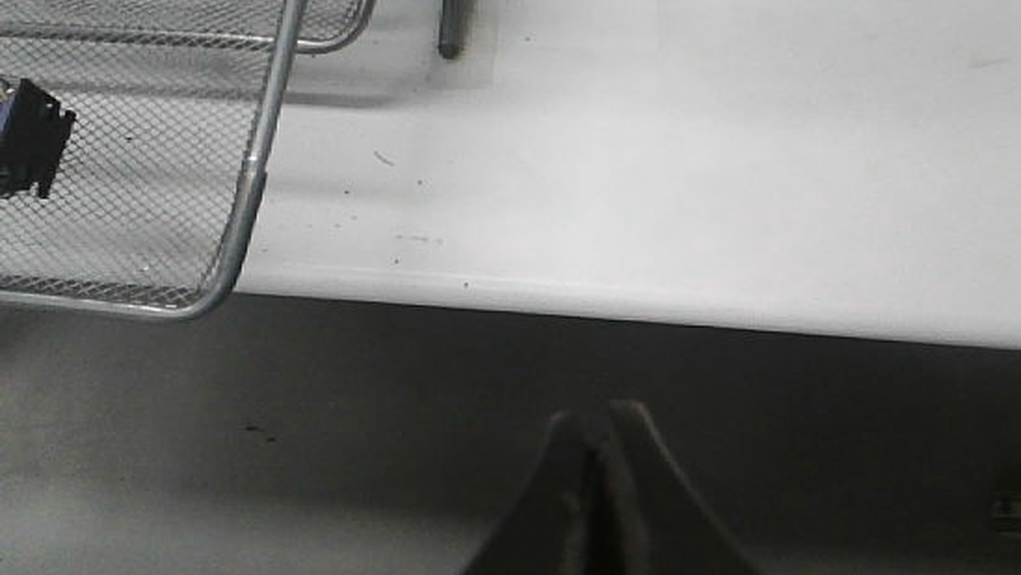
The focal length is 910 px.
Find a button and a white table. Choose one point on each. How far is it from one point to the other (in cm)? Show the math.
Button: pixel (34, 140), depth ~ 30.7 cm
White table: pixel (782, 86), depth ~ 41.4 cm
Gap in the image plane ~ 27.4 cm
Depth gap = 41.4 - 30.7 = 10.7 cm
Total distance = sqrt(gap in the image plane**2 + depth gap**2) = sqrt(27.4**2 + 10.7**2) = 29.4 cm
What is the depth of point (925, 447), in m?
1.089
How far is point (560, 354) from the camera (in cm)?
114.4
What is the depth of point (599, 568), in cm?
8.8
